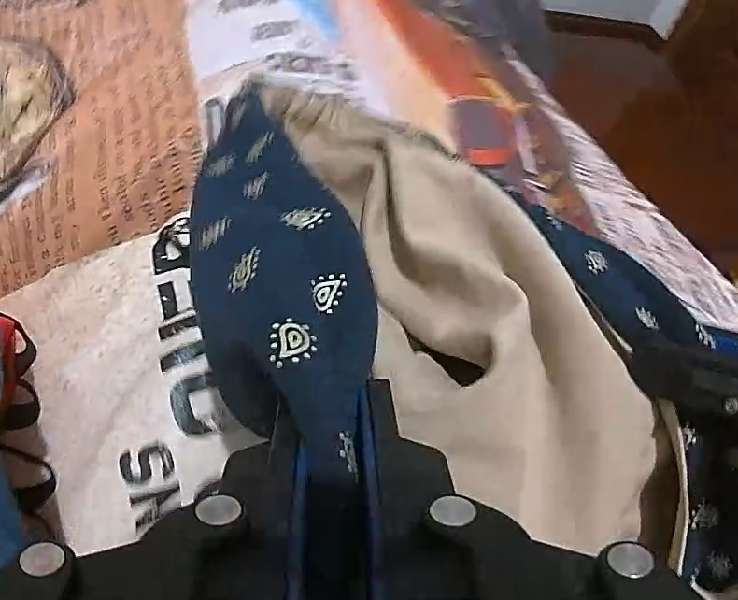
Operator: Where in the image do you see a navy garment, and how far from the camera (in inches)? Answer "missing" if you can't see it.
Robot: <285, 269>, 5.5 inches
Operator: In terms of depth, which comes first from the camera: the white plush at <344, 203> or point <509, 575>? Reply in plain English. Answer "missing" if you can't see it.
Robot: missing
